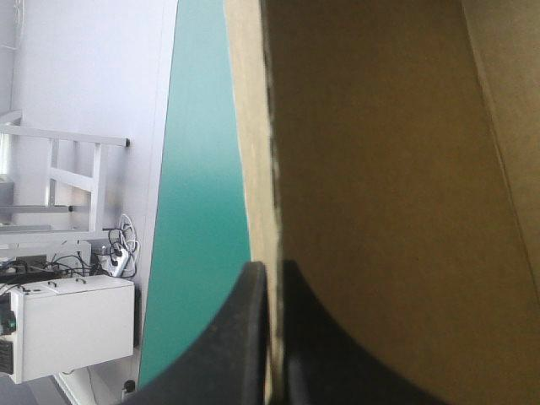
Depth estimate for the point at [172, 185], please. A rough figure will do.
Roughly 0.6 m
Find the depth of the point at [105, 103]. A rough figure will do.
Roughly 2.4 m
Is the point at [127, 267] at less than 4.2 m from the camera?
Yes
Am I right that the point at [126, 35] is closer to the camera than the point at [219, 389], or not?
No
